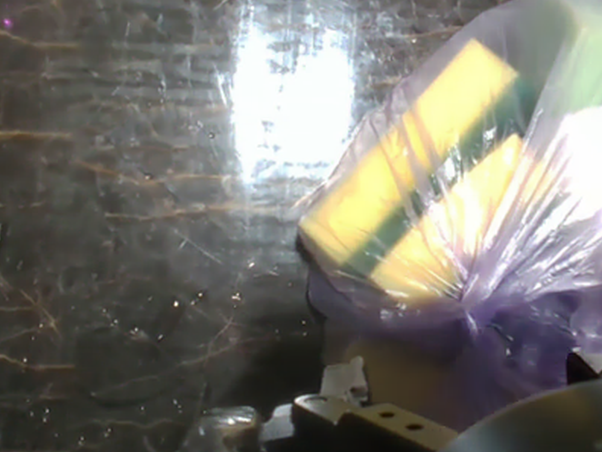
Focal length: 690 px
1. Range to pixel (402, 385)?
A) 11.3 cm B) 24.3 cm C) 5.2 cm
B) 24.3 cm
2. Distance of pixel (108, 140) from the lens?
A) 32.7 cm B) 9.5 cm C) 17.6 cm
A) 32.7 cm
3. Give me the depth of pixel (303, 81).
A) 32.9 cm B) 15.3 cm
A) 32.9 cm
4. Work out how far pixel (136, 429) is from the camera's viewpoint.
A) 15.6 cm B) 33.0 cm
B) 33.0 cm
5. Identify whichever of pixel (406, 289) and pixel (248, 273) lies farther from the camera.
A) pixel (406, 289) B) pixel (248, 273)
B) pixel (248, 273)
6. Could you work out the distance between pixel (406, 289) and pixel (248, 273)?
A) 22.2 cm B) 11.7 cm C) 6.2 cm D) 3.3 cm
B) 11.7 cm
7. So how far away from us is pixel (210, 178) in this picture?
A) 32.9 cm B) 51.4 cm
A) 32.9 cm
